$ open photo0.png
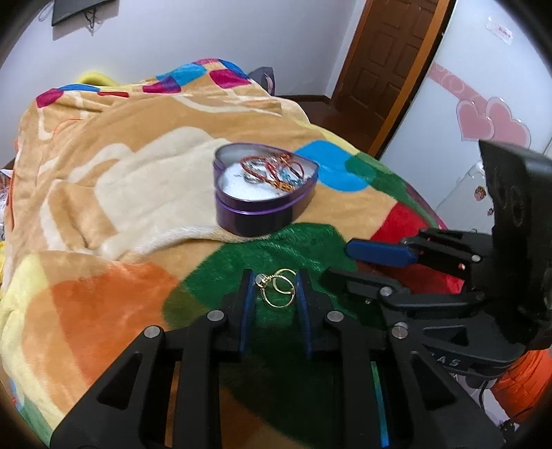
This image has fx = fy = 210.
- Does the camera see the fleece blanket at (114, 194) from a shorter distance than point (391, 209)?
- yes
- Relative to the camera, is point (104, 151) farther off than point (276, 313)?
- yes
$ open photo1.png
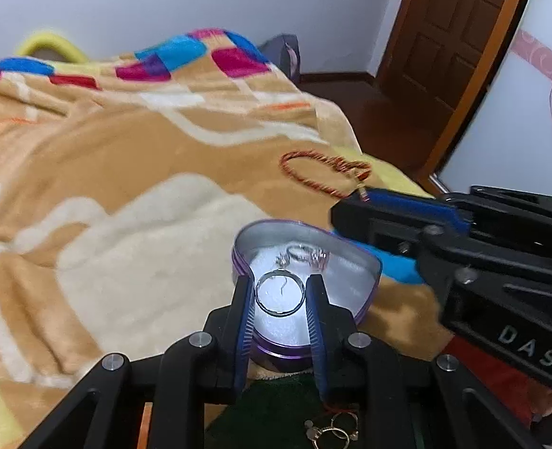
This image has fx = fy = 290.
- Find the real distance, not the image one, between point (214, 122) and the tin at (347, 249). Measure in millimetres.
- 205 millimeters
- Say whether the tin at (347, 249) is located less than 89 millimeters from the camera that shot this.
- no
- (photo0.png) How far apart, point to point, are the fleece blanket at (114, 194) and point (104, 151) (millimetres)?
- 78 millimeters
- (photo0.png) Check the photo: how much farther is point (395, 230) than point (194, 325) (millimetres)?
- 121 millimeters
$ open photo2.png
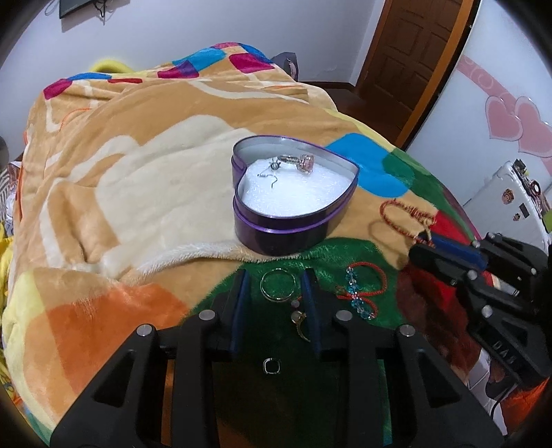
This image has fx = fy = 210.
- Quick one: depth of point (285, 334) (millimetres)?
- 109 millimeters
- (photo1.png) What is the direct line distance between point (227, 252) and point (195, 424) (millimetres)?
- 168 millimeters
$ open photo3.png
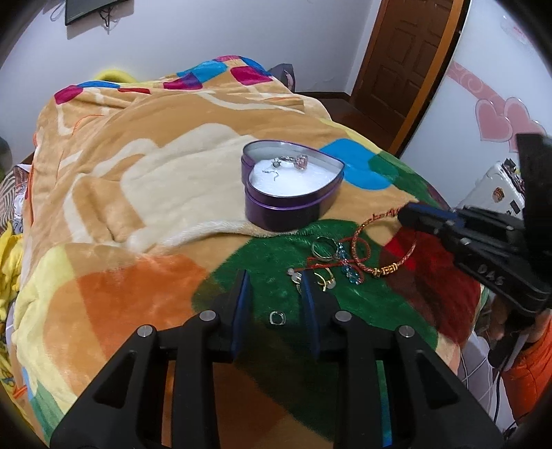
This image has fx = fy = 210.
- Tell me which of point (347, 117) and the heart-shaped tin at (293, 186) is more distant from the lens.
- point (347, 117)
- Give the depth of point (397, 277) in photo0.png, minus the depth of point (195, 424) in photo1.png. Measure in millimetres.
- 107 millimeters
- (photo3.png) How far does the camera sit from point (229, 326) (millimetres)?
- 75 millimeters
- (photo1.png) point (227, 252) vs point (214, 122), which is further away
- point (214, 122)
